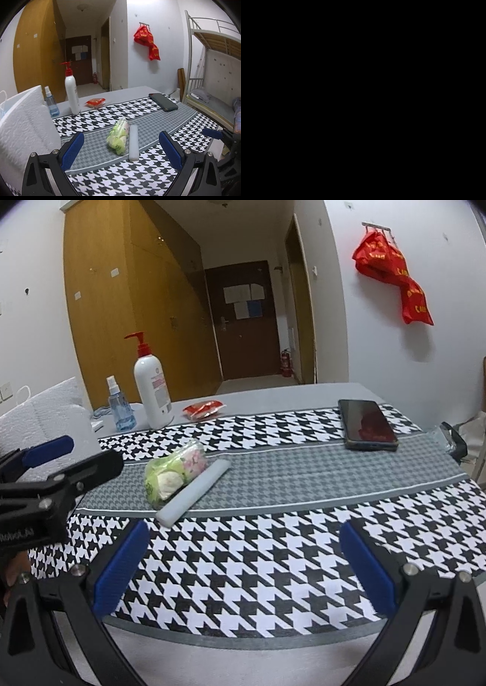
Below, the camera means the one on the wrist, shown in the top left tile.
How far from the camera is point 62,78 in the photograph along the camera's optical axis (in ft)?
7.31

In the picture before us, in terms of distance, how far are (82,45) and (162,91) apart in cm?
333.5

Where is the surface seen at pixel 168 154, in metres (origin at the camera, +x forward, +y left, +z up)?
(0.079, -0.050, -0.053)

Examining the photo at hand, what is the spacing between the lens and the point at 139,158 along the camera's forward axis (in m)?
0.18

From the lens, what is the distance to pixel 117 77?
1.74m

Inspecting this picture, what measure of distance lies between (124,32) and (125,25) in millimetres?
134

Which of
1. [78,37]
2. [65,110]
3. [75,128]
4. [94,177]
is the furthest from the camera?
[78,37]

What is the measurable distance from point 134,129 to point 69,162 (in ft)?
0.66

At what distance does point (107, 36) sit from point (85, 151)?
2.58 metres

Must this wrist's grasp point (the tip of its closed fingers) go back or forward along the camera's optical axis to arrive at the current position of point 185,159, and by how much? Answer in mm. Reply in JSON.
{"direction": "back", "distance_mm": 75}

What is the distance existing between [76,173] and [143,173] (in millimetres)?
137

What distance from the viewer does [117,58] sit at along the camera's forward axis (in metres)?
1.54

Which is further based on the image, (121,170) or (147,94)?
(147,94)

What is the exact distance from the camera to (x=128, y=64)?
129.3 cm

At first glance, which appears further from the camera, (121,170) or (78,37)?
(78,37)

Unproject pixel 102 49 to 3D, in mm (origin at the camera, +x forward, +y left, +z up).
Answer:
(2316, 531, 1632)

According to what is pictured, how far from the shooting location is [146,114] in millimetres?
333

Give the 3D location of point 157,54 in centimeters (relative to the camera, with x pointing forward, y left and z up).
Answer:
(128.7, -59.4, 83.5)

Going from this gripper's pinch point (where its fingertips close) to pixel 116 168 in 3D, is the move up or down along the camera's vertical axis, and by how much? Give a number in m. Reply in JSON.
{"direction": "down", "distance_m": 0.095}

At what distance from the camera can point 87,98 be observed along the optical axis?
471mm

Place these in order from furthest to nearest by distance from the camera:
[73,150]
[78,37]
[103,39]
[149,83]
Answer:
[78,37], [103,39], [149,83], [73,150]

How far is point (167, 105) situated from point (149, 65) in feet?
4.26

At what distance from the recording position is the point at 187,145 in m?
0.18

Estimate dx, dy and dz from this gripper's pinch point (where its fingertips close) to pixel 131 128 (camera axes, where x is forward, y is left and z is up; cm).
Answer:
(12.1, -2.9, -3.0)

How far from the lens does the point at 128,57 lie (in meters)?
1.24

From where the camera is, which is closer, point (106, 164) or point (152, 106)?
point (106, 164)

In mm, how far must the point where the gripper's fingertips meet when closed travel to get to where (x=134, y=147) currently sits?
94
